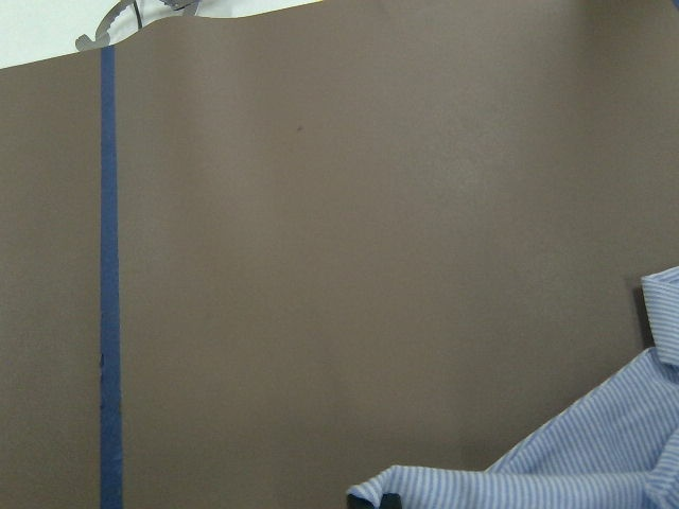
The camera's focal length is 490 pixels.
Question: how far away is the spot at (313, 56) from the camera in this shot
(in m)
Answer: About 0.355 meters

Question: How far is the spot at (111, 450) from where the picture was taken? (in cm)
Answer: About 24.3 centimeters

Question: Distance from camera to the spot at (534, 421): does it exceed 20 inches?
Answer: No

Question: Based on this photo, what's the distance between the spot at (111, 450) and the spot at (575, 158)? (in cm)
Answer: About 31.0 centimeters

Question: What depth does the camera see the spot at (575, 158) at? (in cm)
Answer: About 30.8 centimeters

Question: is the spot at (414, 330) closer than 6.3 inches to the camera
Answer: No

